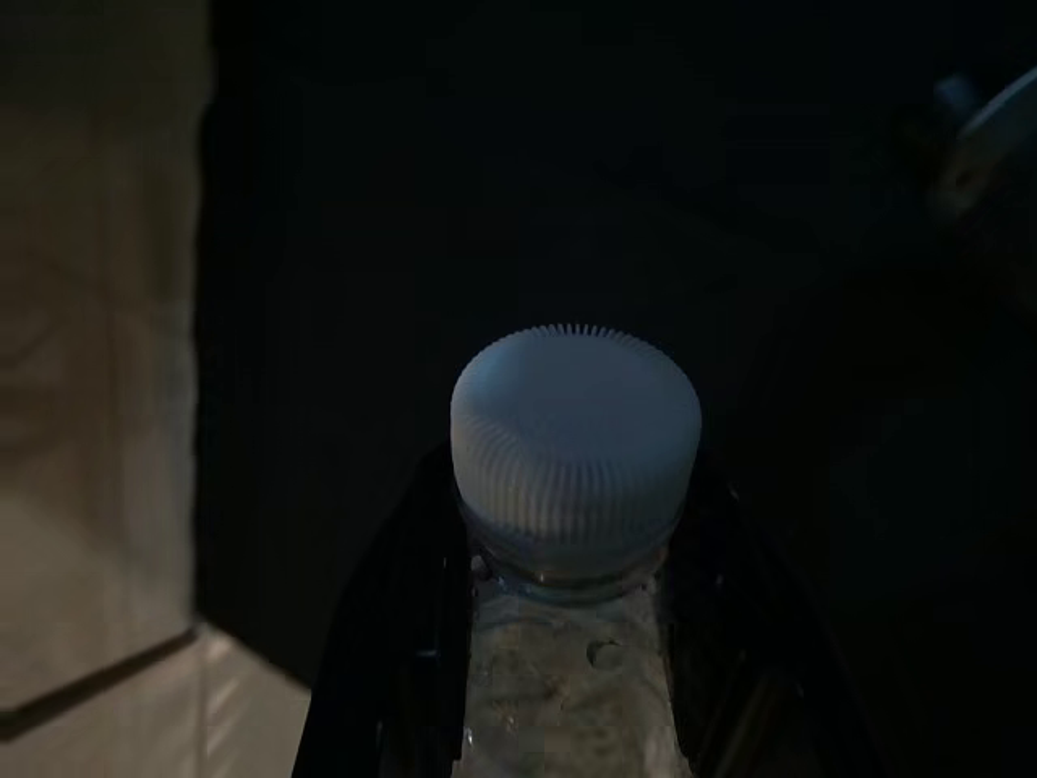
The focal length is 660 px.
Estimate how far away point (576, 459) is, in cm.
6.7
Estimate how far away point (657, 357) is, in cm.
8.0
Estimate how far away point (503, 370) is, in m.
0.076
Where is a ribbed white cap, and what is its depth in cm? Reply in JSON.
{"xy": [574, 420], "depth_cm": 7.1}
